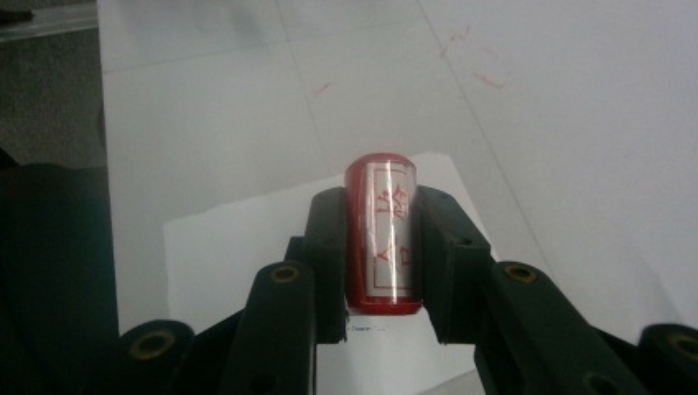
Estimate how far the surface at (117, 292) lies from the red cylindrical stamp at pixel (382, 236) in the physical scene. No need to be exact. roughly 132 mm
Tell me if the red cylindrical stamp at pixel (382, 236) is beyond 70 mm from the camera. yes
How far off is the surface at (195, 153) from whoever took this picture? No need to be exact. roughly 184 mm
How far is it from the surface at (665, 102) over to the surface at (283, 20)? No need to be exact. roughly 244 mm
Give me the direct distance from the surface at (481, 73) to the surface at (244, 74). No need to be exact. roughly 142 mm
